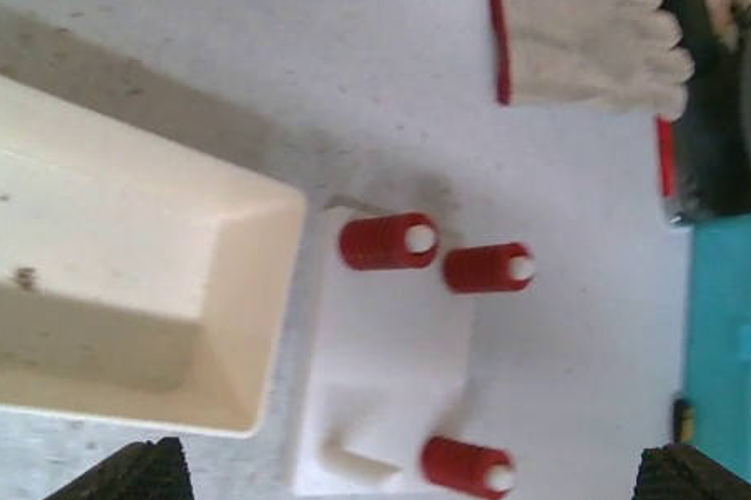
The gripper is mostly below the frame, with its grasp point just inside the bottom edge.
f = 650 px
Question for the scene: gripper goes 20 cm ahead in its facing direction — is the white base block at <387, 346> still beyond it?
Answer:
yes
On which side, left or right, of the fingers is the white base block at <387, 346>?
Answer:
left
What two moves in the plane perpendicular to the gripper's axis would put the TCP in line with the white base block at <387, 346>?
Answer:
1.9 cm to the left; 14.5 cm down
